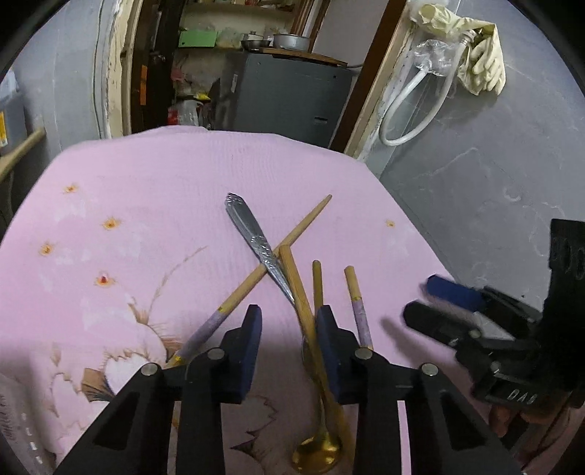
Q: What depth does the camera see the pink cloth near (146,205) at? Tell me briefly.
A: The pink cloth near (146,205) sits about 5.8 in away.
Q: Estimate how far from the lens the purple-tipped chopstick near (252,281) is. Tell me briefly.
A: Roughly 5.5 in.
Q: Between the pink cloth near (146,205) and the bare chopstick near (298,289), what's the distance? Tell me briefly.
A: I get 5.2 in.
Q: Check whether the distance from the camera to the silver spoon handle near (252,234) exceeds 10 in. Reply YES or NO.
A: NO
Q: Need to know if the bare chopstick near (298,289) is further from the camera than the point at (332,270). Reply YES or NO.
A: NO
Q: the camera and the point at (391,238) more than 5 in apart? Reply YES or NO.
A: YES
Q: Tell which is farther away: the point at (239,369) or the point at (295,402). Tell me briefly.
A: It's the point at (295,402).
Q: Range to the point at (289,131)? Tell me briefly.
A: About 34.9 in from the camera.
